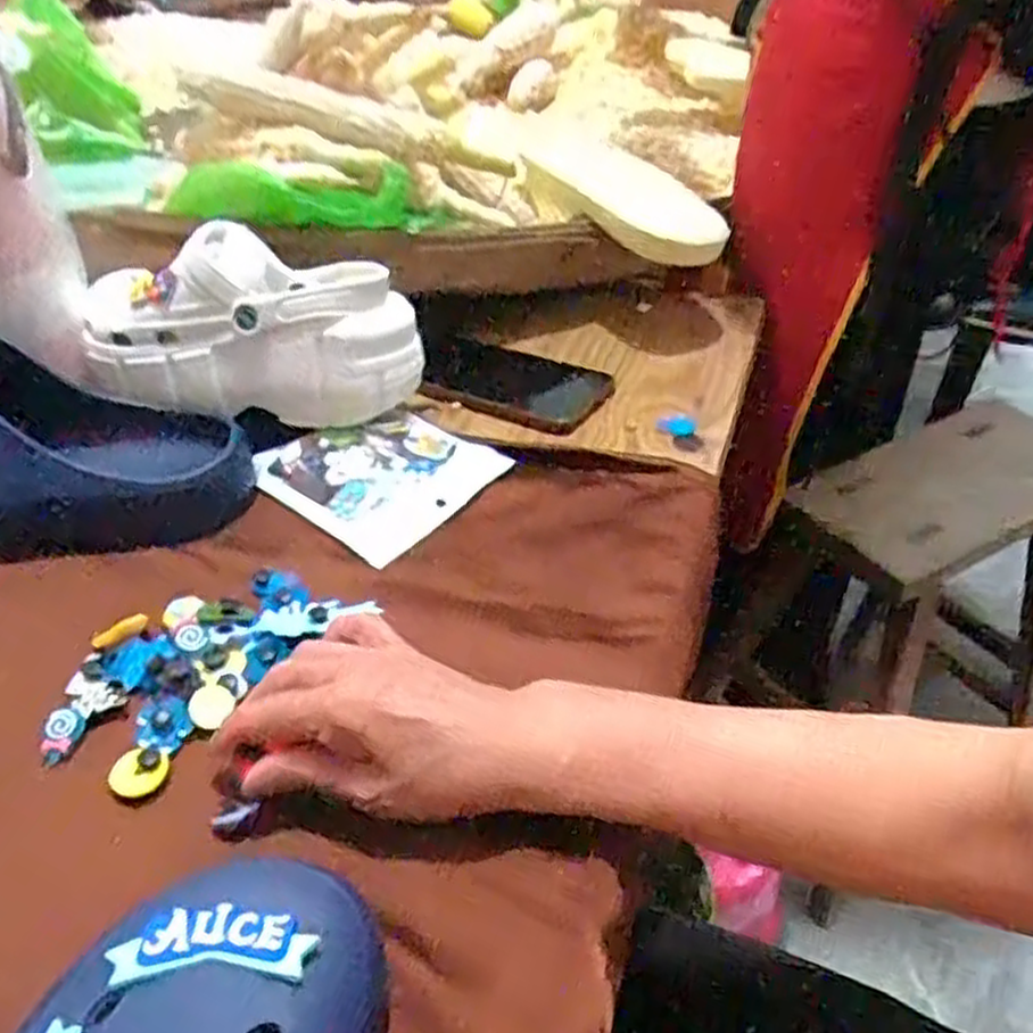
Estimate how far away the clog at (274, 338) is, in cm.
59.7
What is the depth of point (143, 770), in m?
0.40
